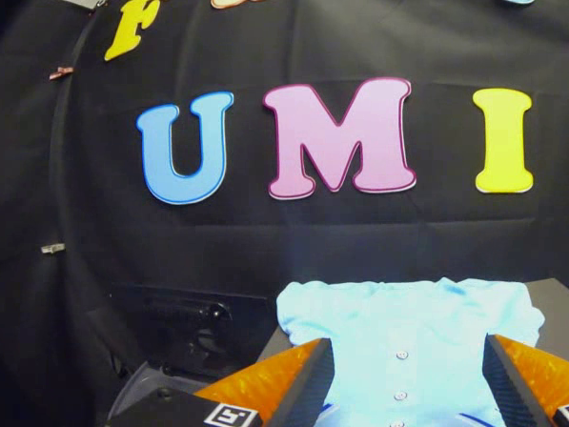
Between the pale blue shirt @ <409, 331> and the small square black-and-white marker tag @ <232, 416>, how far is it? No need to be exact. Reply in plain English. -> Estimated: 22cm.
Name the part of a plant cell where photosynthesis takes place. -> The chloroplast
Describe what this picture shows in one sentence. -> A gripper with orange and black fingers reaches toward a light blue buttoned garment lying in front of a black cloth decorated with colourful cut-out letters.
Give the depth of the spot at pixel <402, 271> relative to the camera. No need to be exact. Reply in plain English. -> Maybe 70cm.
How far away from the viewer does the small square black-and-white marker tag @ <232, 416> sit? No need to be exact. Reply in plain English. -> Somewhere near 8cm.
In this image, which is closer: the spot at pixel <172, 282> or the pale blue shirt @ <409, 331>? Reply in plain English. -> The pale blue shirt @ <409, 331>.
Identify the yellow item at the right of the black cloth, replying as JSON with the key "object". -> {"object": "letter I"}
